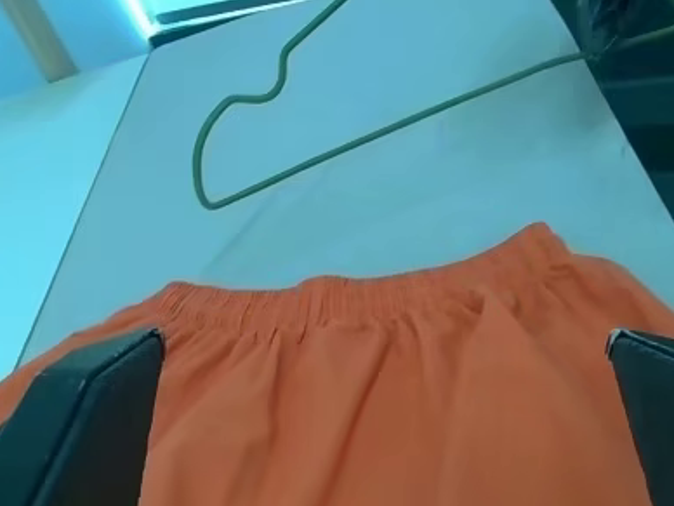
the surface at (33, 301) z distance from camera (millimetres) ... 483
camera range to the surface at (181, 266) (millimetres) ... 453
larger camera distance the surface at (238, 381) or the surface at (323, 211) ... surface at (323, 211)
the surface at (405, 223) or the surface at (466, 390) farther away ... surface at (405, 223)
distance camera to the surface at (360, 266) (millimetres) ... 401
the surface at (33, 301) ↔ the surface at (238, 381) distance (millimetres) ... 235
